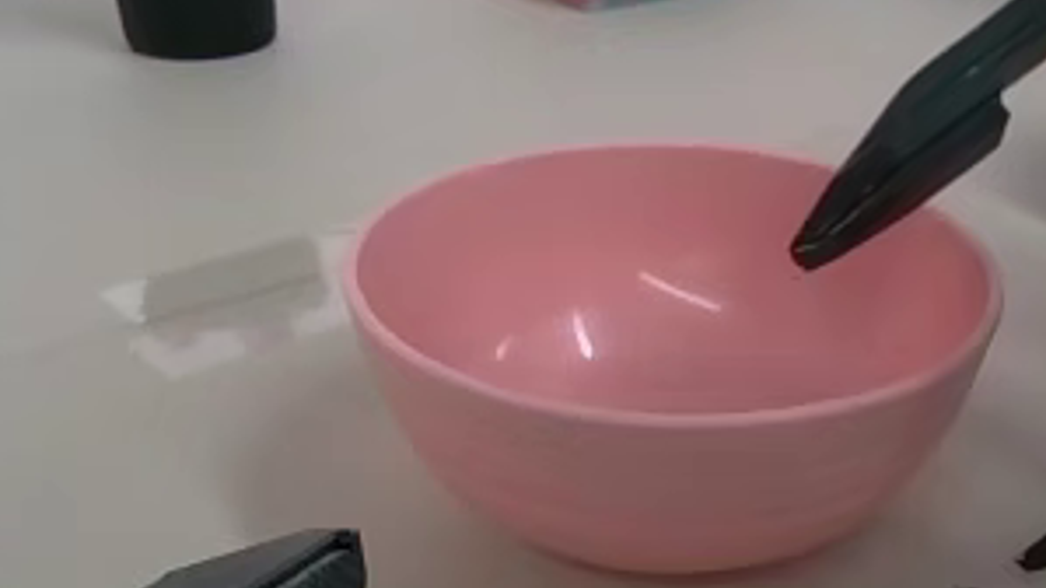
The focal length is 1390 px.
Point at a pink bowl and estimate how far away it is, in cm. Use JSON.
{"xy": [603, 348], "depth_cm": 33.7}
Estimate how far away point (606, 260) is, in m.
0.341
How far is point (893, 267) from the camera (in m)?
0.318
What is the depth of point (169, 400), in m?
0.348
